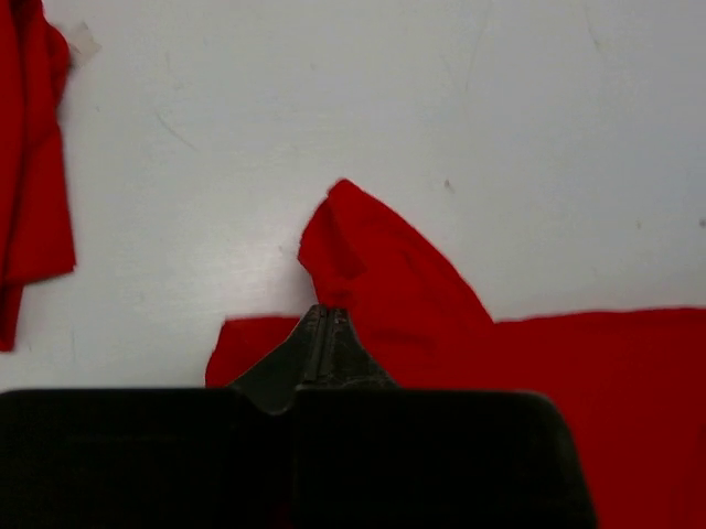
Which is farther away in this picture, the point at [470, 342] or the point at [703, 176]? The point at [703, 176], it's more distant.
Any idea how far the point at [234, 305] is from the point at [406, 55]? About 21.7 cm.
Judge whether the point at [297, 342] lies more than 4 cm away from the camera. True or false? True.
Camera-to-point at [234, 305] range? 27.7 cm or so.
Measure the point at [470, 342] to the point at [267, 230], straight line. About 15.4 cm apart.
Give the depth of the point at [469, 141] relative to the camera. Somewhere near 31.2 cm.
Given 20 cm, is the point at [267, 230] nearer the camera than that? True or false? False.
